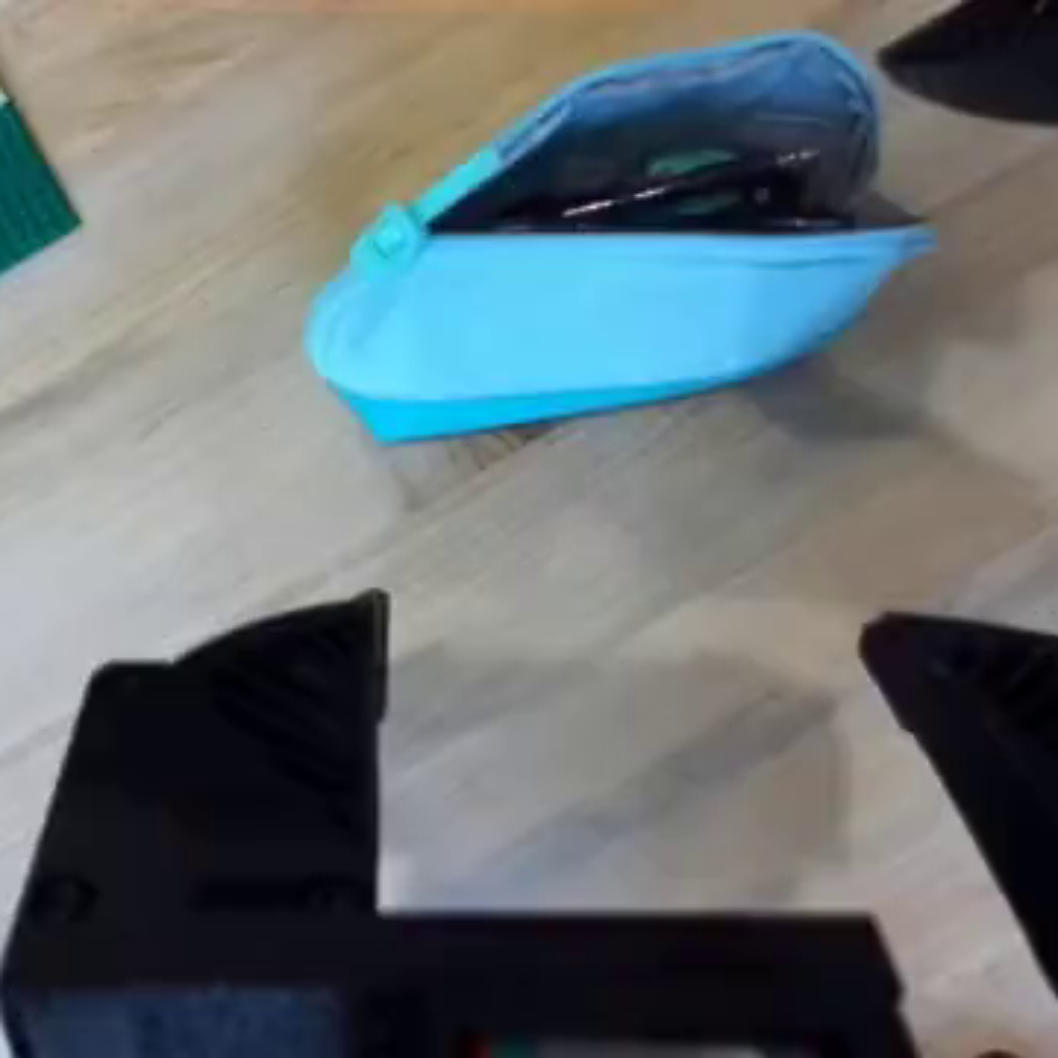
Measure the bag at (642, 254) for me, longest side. 22.7 cm
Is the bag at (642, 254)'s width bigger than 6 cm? yes
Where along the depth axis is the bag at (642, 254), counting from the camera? 36.2 cm
